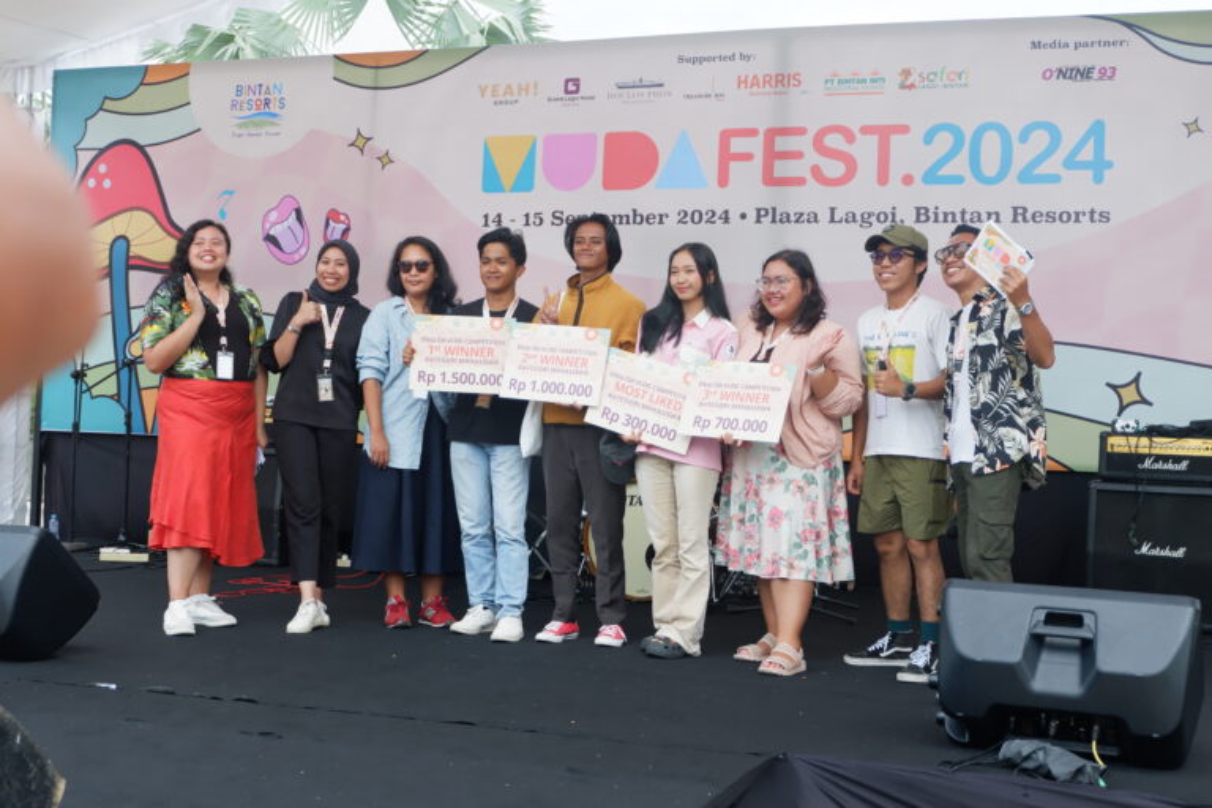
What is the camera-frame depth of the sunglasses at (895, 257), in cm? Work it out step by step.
Opposite edges: (870, 258), (915, 254)
Physical span parallel to the image plane ≈ 17.2 cm
Apparent span = √((915 - 870)² + (258 - 254)²) = 45 px
Focal length ≈ 1720 px
Distance = focal length × physical span / apparent span = 1720 × 17.2 / 45 = 657.4 cm
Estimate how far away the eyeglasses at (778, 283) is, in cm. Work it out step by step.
Opposite edges: (756, 284), (792, 282)
Physical span parallel to the image plane ≈ 13.4 cm
Apparent span = √((792 - 756)² + (284 - 282)²) = 36 px
Distance = focal length × physical span / apparent span = 1720 × 13.4 / 36 = 640.2 cm
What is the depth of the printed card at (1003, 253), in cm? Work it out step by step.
Opposite edges: (979, 229), (1030, 272)
Physical span parallel to the image plane ≈ 24.0 cm
Apparent span = √((1030 - 979)² + (272 - 229)²) = 67 px
Distance = focal length × physical span / apparent span = 1720 × 24.0 / 67 = 616.1 cm
